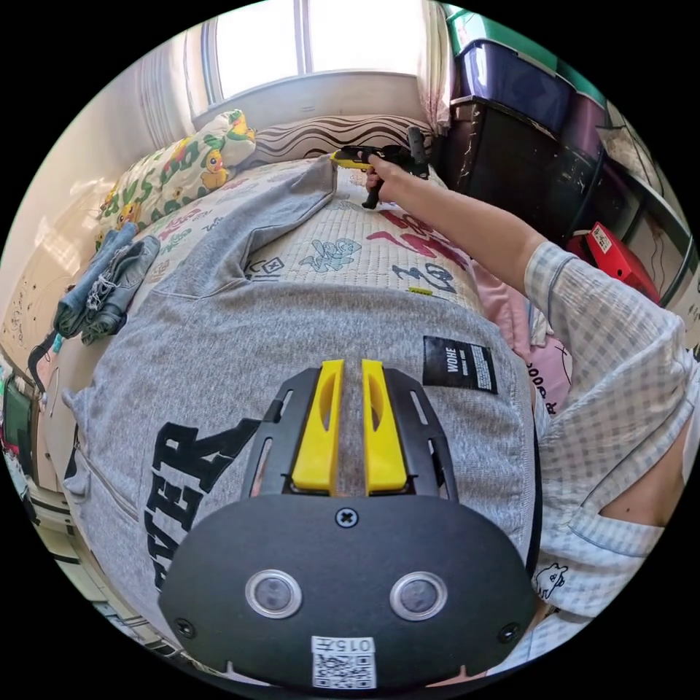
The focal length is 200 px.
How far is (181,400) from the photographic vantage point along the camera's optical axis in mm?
194

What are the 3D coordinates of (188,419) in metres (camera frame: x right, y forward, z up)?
(-0.187, 0.184, -0.071)

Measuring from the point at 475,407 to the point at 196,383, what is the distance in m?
0.31

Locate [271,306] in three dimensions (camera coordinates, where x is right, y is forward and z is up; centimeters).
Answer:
(-10.8, 26.0, 6.8)

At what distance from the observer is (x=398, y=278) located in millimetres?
293

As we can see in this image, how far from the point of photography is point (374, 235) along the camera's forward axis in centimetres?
35.5

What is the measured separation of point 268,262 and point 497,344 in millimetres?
377

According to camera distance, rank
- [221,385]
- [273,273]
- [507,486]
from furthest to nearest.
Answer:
1. [273,273]
2. [221,385]
3. [507,486]

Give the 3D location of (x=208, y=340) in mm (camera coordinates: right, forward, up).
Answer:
(-187, 229, 21)

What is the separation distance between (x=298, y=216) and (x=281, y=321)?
0.32 m

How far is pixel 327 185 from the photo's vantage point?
460 millimetres

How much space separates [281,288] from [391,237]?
9.28 inches

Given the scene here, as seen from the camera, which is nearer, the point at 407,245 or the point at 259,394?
the point at 259,394

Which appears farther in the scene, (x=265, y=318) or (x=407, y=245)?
(x=407, y=245)

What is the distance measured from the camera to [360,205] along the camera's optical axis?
42.2 cm

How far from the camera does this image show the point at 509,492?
0.454 ft

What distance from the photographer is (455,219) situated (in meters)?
0.27

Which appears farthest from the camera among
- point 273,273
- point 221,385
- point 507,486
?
point 273,273

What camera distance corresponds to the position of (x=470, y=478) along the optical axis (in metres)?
0.15

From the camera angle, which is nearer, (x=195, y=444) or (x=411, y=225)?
(x=195, y=444)

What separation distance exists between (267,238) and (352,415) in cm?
35.1

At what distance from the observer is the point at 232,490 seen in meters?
0.15

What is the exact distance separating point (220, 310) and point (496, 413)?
36.8cm
